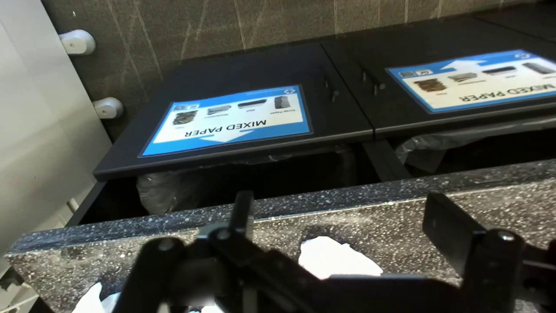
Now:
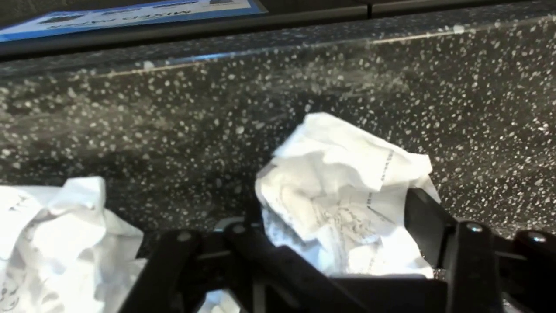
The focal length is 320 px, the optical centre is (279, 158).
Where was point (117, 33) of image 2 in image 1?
[231, 149]
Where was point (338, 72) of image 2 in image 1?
[343, 218]
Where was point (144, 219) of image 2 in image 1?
hidden
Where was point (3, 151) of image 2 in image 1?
hidden
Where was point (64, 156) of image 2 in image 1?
hidden
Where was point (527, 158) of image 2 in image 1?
hidden
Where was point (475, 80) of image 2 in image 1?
[402, 218]
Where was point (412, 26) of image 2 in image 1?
[373, 200]
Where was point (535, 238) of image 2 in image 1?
on the gripper
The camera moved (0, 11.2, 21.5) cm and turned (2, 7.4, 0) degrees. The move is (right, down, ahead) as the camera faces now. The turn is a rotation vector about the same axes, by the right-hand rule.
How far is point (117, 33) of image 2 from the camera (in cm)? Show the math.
In image 1: (231, 149)
Lens distortion: small
With the camera's turn undone = (231, 149) rotated by (-2, -7.4, 0) degrees = (188, 160)
Shift in y = 160 - 33 = 127 px
Pixels from centre = 160 - 158 = 2 px
Depth = (focal length · move down - pixels from centre · move ahead) / shift = (320 · 11.2 - 2 · 21.5) / 127 = (3584 - 43) / 127 = 3541 / 127 = 27.9 cm
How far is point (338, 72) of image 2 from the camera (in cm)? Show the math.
In image 1: (343, 218)
Lens distortion: small
With the camera's turn undone = (343, 218) rotated by (-2, -7.4, 0) degrees = (301, 229)
Shift in y = 229 - 72 = 157 px
Pixels from centre = 229 - 158 = 71 px
Depth = (focal length · move down - pixels from centre · move ahead) / shift = (320 · 11.2 - 71 · 21.5) / 157 = (3584 - 1526.5) / 157 = 2057.5 / 157 = 13.1 cm
